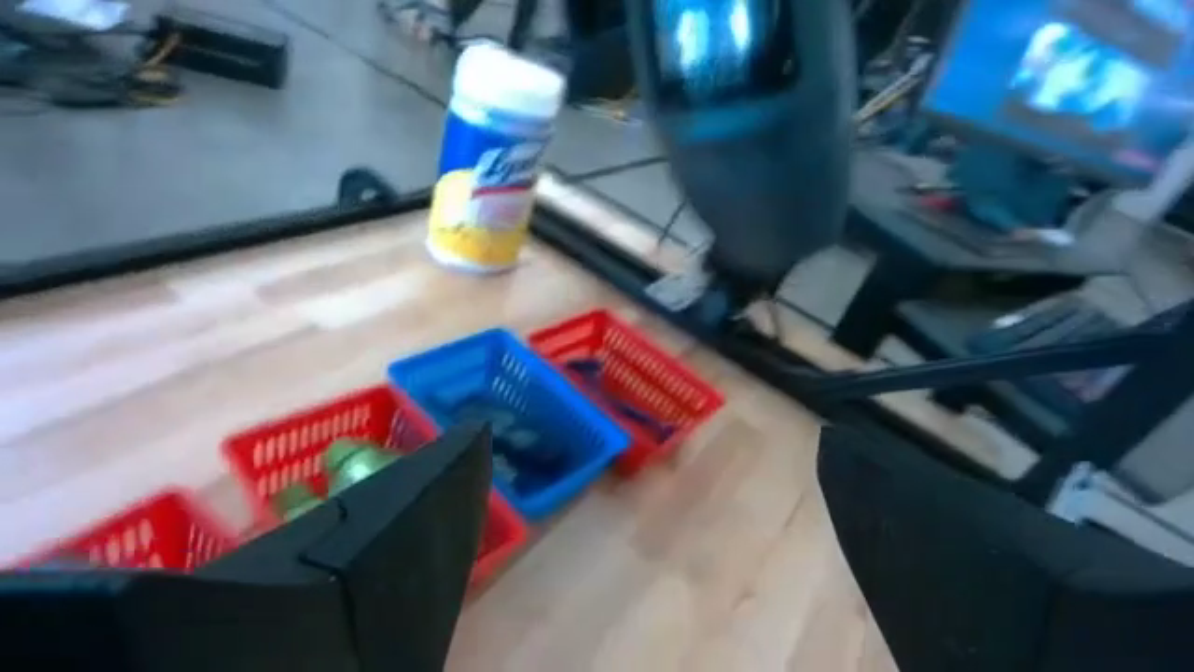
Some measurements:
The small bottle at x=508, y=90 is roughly 9.7 cm across.
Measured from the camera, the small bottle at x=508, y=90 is 56.5 cm away.
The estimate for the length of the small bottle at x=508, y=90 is 22.1 cm.
